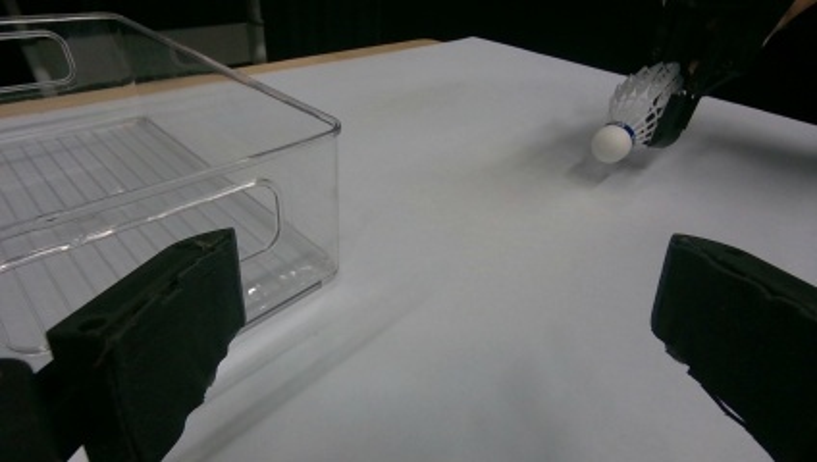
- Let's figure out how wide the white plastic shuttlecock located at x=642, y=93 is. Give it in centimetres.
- A gripper closing on the white plastic shuttlecock located at x=642, y=93 needs an opening of about 3.6 centimetres.
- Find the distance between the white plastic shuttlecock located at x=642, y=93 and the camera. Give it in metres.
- The range from the camera to the white plastic shuttlecock located at x=642, y=93 is 0.300 metres.
